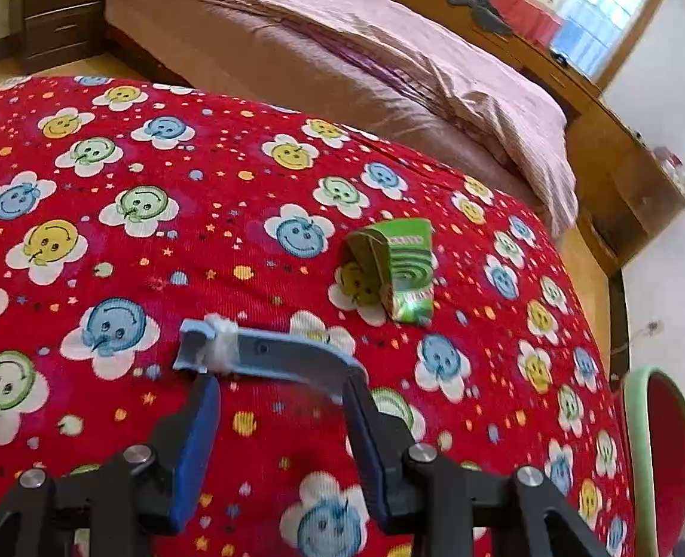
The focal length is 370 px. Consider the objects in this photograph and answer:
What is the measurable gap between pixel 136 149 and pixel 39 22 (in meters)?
1.563

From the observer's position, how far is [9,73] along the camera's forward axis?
91.4 cm

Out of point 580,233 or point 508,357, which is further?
point 580,233

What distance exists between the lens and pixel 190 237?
16.9 cm

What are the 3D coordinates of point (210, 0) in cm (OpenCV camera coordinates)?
(-36.3, -86.0, 83.6)

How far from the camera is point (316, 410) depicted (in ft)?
0.472

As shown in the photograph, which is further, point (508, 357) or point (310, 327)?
point (508, 357)

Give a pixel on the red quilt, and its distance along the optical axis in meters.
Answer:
(110, 265), 0.142 meters

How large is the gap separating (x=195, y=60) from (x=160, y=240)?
1.112m

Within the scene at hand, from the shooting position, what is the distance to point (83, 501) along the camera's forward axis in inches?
2.09

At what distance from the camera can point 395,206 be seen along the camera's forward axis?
0.257 meters

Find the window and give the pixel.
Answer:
(596, 8)

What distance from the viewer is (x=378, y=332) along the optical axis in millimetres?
182

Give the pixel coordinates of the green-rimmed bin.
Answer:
(639, 468)

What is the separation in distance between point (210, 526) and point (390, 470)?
0.074 meters

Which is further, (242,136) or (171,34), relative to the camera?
(171,34)

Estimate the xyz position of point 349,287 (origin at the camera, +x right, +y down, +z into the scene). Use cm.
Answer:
(0.4, 0.5, 19.2)

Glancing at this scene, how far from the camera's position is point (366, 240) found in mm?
197

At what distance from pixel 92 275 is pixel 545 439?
0.265 meters

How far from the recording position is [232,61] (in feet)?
2.933
